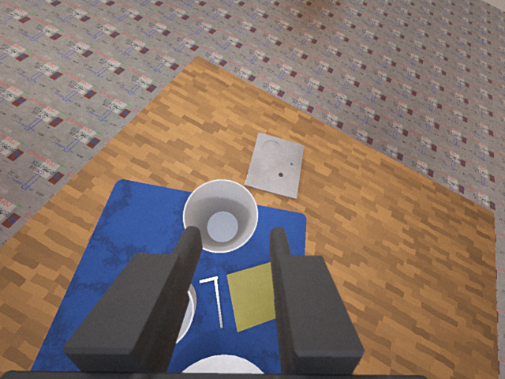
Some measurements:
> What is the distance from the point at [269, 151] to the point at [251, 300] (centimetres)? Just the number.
27.0
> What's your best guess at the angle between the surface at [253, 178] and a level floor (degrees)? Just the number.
0
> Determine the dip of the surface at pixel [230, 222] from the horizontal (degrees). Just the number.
0
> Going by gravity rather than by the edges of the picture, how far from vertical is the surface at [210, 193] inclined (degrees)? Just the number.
6
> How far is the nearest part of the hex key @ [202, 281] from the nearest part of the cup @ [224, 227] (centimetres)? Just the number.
4.9
